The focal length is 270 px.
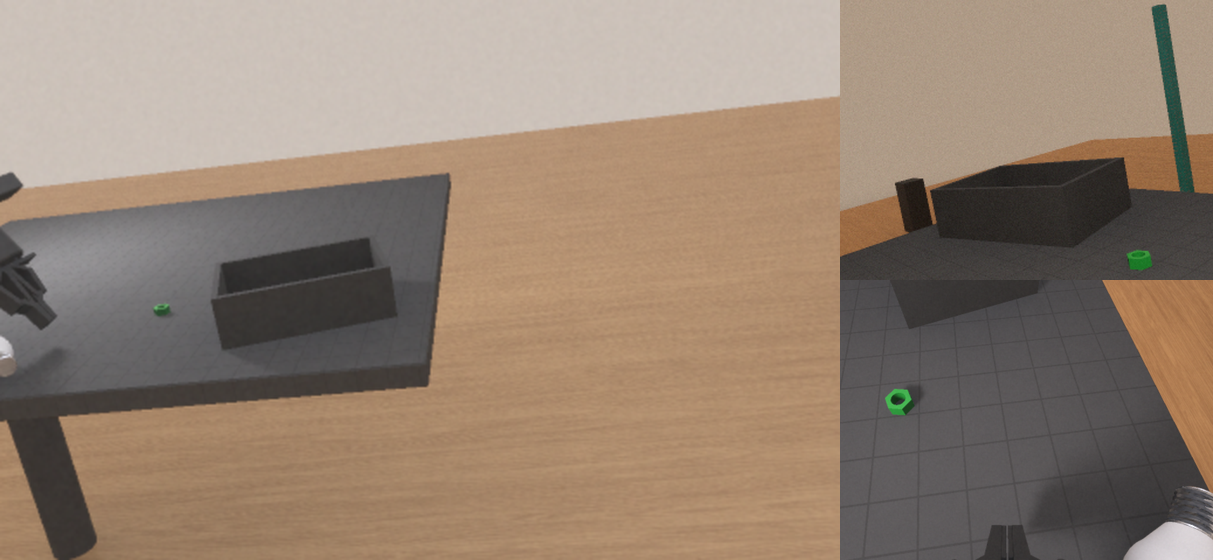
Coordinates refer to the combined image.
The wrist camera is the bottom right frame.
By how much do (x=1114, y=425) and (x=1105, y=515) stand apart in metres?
0.074

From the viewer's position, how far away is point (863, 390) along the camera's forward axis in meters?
0.228

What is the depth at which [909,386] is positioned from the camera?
23.4 cm

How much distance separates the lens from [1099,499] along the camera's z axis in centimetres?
19.9

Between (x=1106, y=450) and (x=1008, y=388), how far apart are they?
9.7 centimetres

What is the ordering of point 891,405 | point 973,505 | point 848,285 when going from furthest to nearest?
point 848,285 → point 891,405 → point 973,505

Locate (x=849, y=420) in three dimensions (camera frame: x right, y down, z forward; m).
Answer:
(-0.147, 0.000, 0.213)

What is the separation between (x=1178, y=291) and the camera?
4.473ft

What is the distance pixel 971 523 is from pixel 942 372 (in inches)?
5.32

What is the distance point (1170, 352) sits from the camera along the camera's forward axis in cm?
116.4

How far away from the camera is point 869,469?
195mm

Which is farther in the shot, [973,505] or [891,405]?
[891,405]

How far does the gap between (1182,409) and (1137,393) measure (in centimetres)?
90.7

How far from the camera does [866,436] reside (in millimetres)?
207

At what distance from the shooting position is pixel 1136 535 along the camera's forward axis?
0.623 ft

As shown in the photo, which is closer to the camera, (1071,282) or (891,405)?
(891,405)

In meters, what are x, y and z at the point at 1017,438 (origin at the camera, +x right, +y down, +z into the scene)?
(-0.008, 0.015, 0.218)
